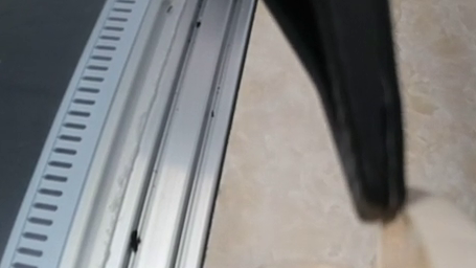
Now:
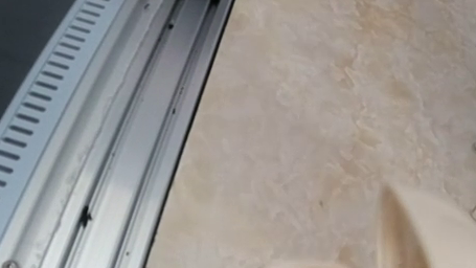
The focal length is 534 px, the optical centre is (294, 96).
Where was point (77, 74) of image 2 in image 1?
[108, 96]
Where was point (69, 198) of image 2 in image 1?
[115, 226]
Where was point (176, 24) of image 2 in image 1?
[203, 21]
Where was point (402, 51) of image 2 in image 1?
[450, 1]
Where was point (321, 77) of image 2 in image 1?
hidden
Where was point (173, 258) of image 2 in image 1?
out of view
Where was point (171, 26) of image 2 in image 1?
[198, 24]
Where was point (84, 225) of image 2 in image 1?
[135, 250]
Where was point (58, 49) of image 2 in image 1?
[86, 73]
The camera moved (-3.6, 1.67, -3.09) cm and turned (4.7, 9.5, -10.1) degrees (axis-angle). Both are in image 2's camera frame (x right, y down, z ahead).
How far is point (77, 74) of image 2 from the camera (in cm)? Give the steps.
In image 1: (108, 96)
Lens distortion: too large to triangulate
Estimated depth ~ 39.2 cm
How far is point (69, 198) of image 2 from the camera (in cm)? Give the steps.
In image 1: (115, 226)
Lens distortion: too large to triangulate
Estimated depth ~ 32.9 cm
